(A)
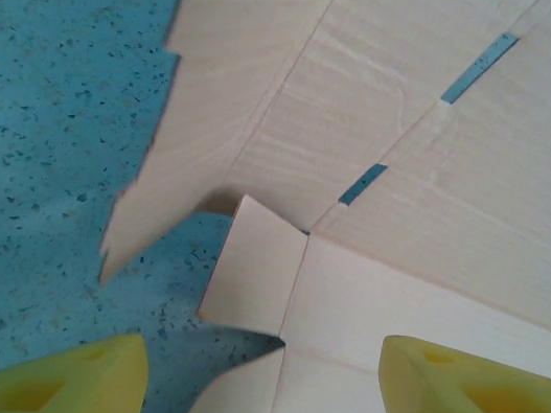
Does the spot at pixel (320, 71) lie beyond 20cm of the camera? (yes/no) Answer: no
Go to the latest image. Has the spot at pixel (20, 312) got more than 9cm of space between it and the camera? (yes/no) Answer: yes
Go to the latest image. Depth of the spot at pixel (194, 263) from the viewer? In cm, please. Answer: 15.4
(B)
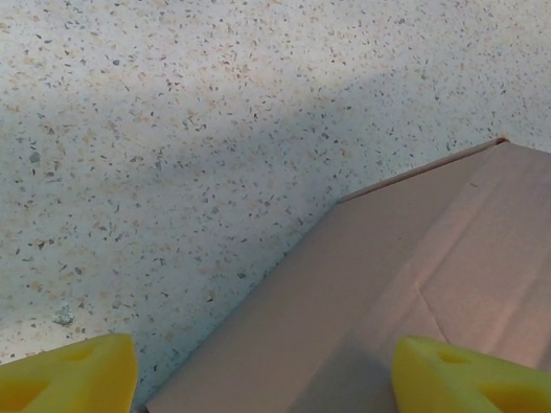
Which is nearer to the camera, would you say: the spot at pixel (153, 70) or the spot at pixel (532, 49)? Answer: spot at pixel (153, 70)
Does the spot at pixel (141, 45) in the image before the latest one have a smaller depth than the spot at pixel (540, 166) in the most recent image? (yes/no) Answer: no
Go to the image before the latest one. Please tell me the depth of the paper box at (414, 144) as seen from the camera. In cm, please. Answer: 11.8
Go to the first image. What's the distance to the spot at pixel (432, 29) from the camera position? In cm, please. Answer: 8.9
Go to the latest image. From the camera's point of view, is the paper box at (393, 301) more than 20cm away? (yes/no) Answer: no
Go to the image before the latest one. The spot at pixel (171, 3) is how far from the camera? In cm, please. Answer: 19.1
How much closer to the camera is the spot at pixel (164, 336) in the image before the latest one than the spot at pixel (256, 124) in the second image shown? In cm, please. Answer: 8.5
